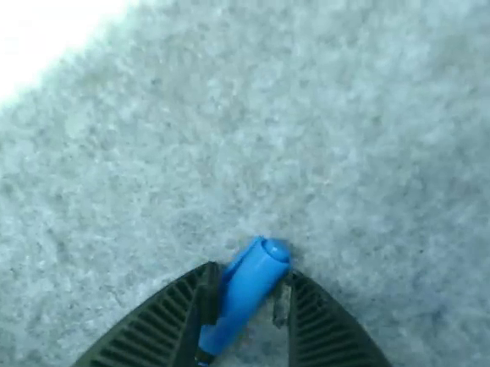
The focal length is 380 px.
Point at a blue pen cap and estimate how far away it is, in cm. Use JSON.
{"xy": [253, 274], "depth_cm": 10.8}
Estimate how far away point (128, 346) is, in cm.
8.8
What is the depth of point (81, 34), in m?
0.102
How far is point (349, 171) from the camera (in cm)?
10.7
